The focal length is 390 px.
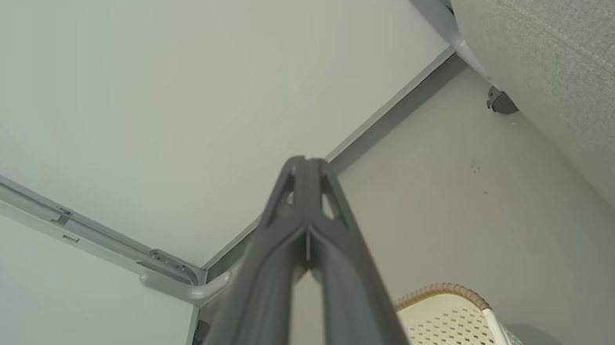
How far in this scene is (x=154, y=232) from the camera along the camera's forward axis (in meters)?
1.072

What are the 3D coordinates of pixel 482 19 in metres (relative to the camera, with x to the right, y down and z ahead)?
(0.180, -0.157, 0.386)

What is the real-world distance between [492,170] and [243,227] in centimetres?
66.2

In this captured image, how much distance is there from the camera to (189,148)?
2.973 feet

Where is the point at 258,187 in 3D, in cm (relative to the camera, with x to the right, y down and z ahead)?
(-12.9, 3.8, 99.7)

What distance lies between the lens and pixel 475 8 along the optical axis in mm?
396

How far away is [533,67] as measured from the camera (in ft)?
1.028

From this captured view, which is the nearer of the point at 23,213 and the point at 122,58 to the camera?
the point at 122,58

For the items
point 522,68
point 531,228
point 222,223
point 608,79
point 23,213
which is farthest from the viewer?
point 222,223

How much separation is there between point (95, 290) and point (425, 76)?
0.896 metres

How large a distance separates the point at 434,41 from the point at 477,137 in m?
0.222

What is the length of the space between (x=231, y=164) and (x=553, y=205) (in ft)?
2.179

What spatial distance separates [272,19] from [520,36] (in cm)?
51.7

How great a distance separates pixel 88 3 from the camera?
2.246 ft

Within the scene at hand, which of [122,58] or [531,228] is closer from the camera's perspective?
[531,228]

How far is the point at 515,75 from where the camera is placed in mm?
359

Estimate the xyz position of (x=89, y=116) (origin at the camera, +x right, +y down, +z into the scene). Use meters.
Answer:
(-0.490, -0.124, 0.834)

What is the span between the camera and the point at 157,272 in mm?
1021

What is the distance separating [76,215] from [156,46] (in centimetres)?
53.7

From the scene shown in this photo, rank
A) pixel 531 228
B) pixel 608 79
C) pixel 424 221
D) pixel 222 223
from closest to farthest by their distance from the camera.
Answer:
pixel 608 79 < pixel 531 228 < pixel 424 221 < pixel 222 223

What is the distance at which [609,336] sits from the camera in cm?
44.5

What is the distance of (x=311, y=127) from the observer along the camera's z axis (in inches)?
35.22

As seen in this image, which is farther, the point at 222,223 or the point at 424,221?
the point at 222,223
